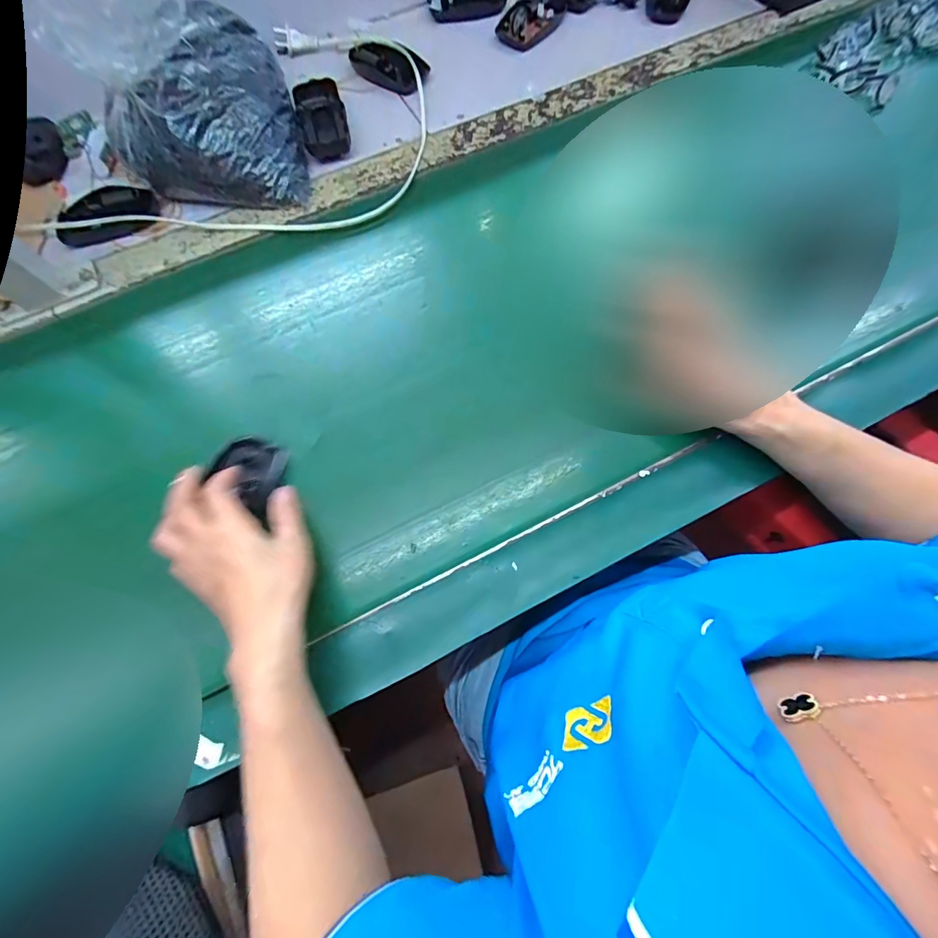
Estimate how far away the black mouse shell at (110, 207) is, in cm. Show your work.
Endpoints: (55, 233), (159, 203)
Physical span ≈ 11.6 cm
Span in pixels = √((159 − 55)² + (233 − 203)²) = 108 px
Focal length ≈ 430 px
Depth = focal length × physical span / span in pixels = 430 × 11.6 / 108 = 46.2 cm
